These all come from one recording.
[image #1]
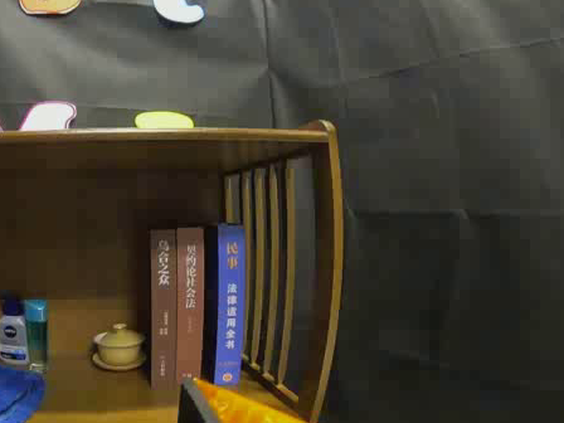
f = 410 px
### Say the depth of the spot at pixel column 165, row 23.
104.2 centimetres.

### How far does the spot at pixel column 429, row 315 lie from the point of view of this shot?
90.6 centimetres.

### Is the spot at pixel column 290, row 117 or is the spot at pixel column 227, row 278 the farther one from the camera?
The spot at pixel column 290, row 117.

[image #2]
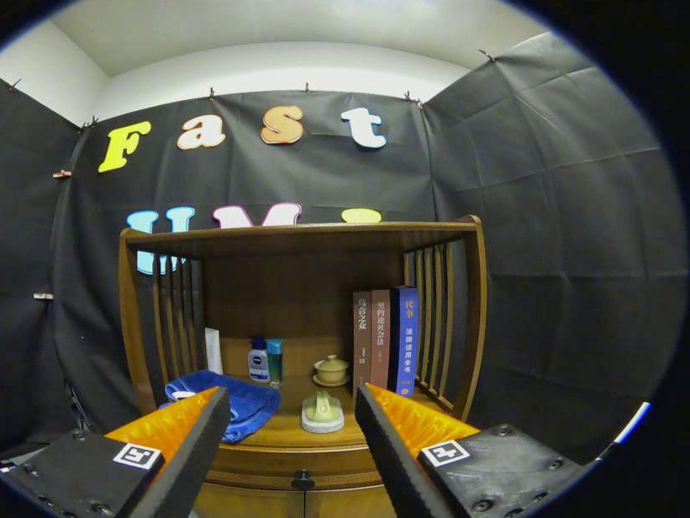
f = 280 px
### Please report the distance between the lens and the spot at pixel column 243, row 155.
98.9 centimetres.

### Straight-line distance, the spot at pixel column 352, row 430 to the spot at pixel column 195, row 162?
115.8 centimetres.

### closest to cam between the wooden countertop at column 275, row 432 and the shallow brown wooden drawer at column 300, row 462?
The shallow brown wooden drawer.

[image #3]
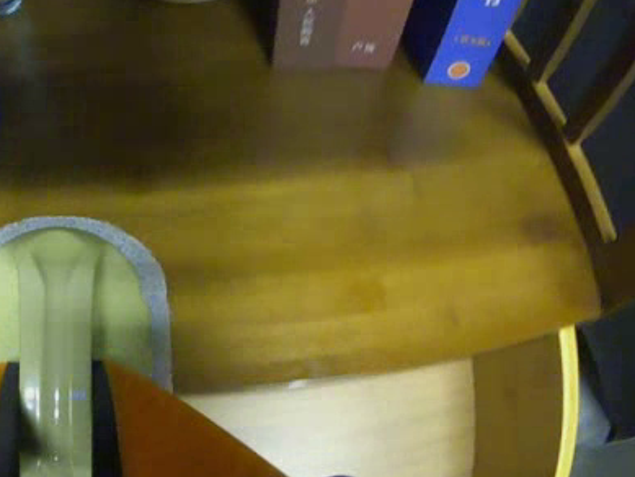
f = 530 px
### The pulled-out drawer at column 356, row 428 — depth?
31.2 centimetres.

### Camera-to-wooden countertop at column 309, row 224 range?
25.8 centimetres.

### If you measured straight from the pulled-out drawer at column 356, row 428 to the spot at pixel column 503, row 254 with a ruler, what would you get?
14.0 centimetres.

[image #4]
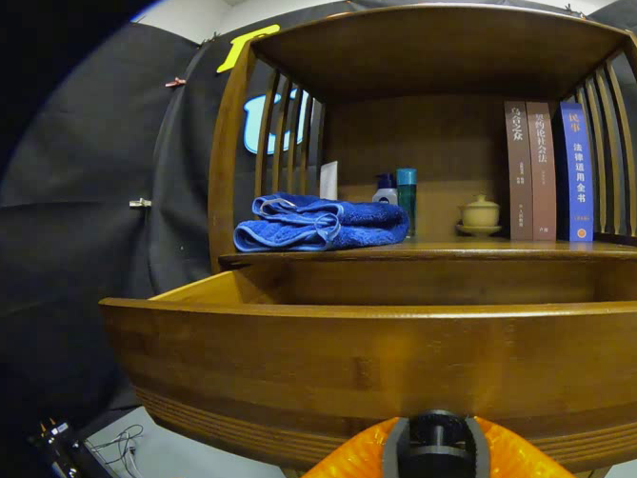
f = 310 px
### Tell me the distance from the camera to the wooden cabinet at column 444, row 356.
11.4 centimetres.

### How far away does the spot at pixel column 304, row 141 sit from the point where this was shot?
58.9 centimetres.

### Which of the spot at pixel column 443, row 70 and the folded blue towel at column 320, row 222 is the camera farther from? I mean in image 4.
The spot at pixel column 443, row 70.

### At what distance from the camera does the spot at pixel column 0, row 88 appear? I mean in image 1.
79.6 centimetres.

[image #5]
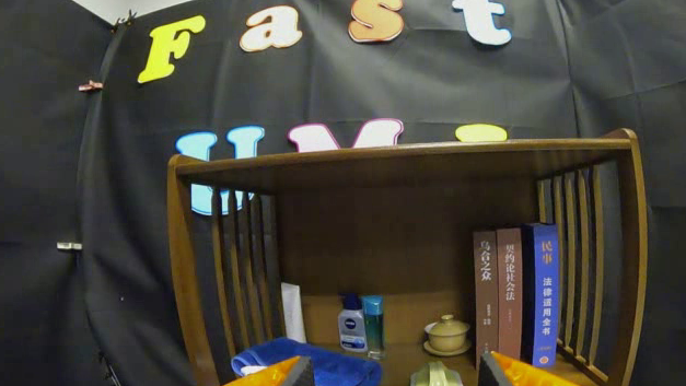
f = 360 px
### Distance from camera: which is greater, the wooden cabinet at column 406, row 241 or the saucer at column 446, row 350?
The wooden cabinet.

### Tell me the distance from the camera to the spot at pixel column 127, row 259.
107.3 centimetres.

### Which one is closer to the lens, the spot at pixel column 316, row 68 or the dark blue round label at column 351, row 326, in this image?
The dark blue round label at column 351, row 326.

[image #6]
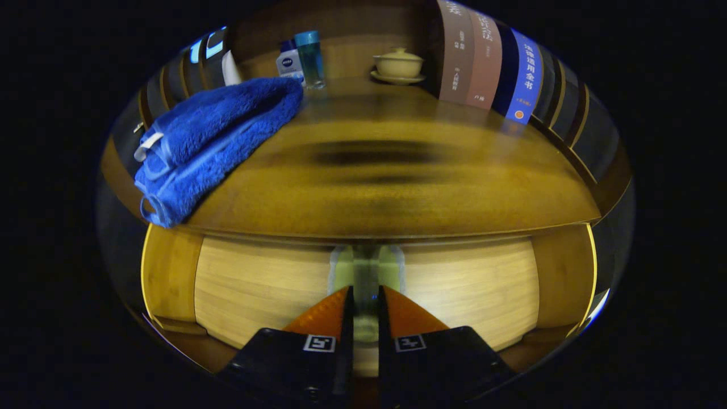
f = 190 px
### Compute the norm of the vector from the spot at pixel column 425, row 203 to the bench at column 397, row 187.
1.8 centimetres.

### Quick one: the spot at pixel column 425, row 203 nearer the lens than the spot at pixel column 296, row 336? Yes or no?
No.

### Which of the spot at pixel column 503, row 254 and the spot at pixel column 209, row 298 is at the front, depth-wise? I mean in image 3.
The spot at pixel column 209, row 298.

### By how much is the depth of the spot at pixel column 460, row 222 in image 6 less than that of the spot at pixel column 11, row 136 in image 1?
21.2 centimetres.

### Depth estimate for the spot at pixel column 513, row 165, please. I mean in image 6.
11.3 centimetres.

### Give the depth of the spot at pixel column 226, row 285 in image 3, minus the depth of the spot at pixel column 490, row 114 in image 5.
-74.5 centimetres.

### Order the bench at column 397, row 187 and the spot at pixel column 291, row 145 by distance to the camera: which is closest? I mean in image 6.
The bench at column 397, row 187.

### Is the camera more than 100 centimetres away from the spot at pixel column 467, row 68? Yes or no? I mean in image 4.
No.

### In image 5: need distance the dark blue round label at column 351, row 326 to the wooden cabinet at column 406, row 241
21.5 centimetres.

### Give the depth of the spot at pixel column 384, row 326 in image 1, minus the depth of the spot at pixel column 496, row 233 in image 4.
51.4 centimetres.

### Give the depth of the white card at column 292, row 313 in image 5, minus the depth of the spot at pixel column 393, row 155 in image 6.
50.4 centimetres.

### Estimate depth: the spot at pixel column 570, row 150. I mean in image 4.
33.5 centimetres.

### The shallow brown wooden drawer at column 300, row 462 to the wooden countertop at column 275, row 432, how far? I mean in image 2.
8.0 centimetres.

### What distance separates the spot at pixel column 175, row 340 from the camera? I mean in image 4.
17.6 centimetres.

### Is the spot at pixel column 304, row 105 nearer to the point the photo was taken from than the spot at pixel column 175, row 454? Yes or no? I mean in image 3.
No.

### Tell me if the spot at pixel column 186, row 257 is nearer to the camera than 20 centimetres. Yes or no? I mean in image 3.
No.

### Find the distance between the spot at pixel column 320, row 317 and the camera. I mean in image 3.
24.2 centimetres.

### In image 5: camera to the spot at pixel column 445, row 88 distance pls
100.7 centimetres.

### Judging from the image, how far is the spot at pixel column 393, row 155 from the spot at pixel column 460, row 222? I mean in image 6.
6.4 centimetres.

